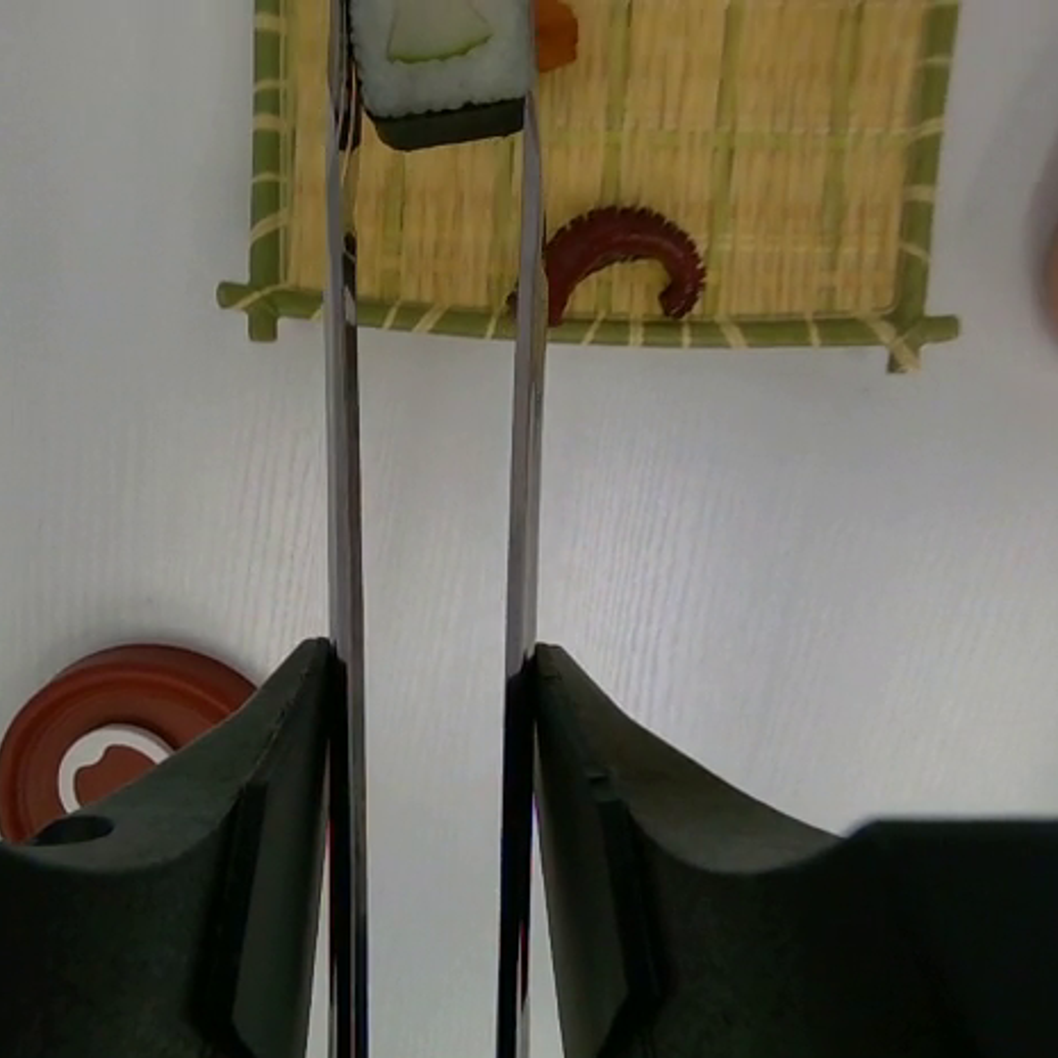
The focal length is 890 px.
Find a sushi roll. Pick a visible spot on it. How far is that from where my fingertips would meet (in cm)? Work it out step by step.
Where the fingertips would meet: pixel (440, 670), depth: about 14.9 cm
Sushi roll: pixel (444, 67), depth: about 19.7 cm
Ahead = object depth - fingertip depth = 19.7 - 14.9 = 4.8 cm
Right of the fingertips: about 0.0 cm
Down from the fingertips: about -12.8 cm
Straight-line distance = sqrt(ahead^2 + right^2 + down^2) = sqrt(4.8^2 + 0.0^2 + (-12.8)^2) = 13.7 cm
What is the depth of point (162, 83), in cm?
28.6
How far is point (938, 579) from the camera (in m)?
0.301
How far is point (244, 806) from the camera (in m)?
0.082
